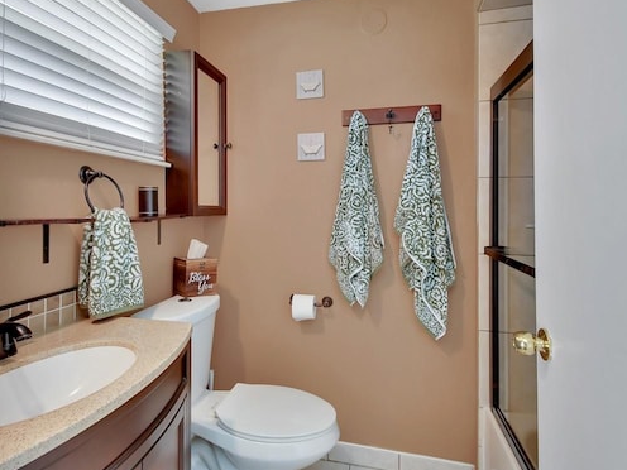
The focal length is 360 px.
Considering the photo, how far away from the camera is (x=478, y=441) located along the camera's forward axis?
1710 millimetres

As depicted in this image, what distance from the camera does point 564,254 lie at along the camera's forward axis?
0.71m

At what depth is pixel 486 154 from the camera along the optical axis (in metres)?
1.62

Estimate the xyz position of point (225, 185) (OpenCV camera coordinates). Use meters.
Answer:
(-0.48, -0.27, 1.93)

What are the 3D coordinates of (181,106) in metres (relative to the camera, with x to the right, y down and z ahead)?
(-0.61, -0.59, 1.61)

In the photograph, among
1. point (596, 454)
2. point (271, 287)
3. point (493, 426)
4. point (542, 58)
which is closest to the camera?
point (596, 454)

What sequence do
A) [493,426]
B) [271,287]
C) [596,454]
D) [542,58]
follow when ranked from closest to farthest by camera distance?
[596,454]
[542,58]
[493,426]
[271,287]

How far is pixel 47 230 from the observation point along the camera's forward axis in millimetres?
1090

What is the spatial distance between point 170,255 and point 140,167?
0.45 meters

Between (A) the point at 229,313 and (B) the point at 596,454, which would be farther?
(A) the point at 229,313

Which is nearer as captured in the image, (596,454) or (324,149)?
(596,454)

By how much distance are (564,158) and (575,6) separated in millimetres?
268

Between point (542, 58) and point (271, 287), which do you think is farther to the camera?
point (271, 287)

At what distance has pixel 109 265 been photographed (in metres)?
1.17

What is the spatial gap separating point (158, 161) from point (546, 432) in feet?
5.24

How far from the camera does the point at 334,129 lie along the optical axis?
71.6 inches

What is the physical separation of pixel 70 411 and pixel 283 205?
1.36 metres

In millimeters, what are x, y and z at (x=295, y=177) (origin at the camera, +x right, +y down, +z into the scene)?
(-101, -305, 1878)

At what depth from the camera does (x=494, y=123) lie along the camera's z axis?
160 cm

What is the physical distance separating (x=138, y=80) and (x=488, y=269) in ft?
5.67

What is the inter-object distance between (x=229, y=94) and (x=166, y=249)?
2.97ft

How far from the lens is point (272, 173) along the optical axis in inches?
74.8

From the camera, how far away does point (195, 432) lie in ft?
4.64
